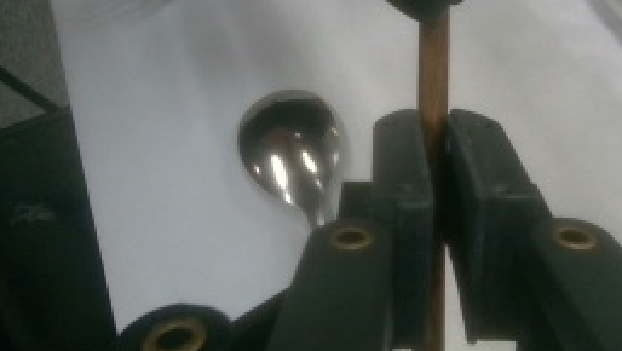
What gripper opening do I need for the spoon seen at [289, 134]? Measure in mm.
approximately 36mm
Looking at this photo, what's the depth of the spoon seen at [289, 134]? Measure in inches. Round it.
approximately 8in
